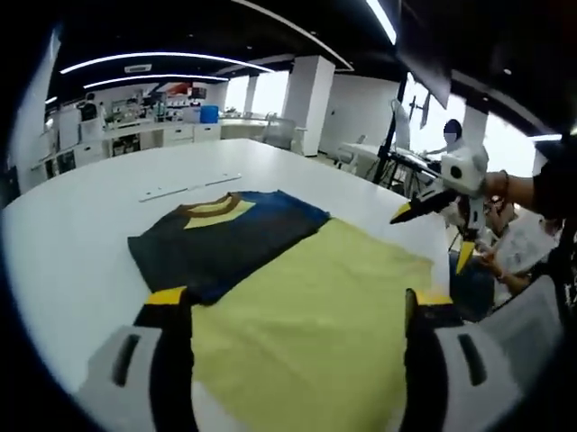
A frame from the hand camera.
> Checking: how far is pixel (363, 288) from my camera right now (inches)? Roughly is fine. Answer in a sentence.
The camera is separated from pixel (363, 288) by 9 inches.
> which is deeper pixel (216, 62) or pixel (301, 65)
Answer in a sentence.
In this photo, of pixel (216, 62) and pixel (301, 65), the more distant one is pixel (216, 62).
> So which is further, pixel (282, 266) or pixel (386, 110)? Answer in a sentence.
Of the two, pixel (282, 266) and pixel (386, 110), the farther is pixel (386, 110).
